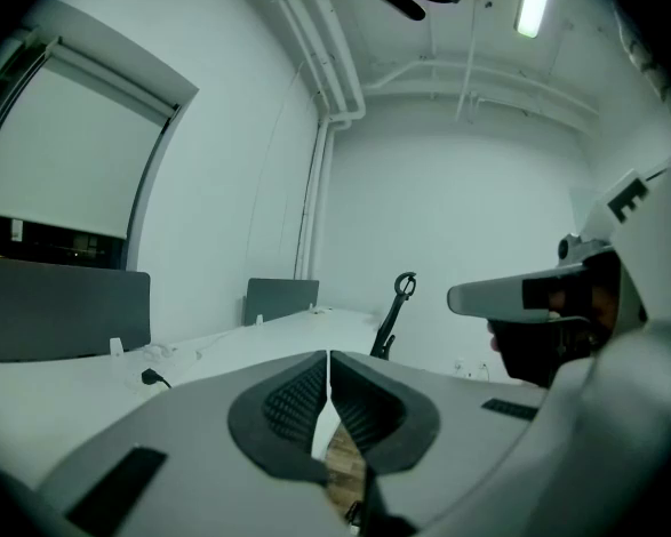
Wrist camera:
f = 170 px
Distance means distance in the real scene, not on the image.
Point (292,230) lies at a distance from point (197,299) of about 0.85 m.
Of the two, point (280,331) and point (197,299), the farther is point (280,331).
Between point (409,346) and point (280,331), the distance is 1.23 m.
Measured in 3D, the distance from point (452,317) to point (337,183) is 1.73 m.
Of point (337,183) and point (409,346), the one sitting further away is point (337,183).
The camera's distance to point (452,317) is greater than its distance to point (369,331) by 0.37 m.
